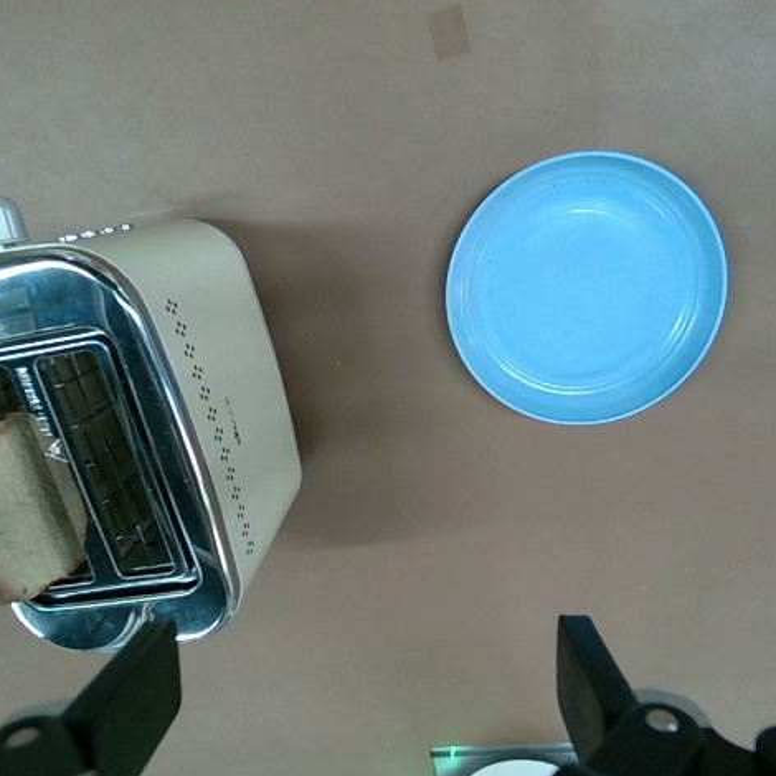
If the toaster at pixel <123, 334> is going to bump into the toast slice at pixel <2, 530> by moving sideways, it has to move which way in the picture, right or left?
left

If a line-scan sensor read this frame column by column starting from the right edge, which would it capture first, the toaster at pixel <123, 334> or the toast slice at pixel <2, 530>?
the toaster

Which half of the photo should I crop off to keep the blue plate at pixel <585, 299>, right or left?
left

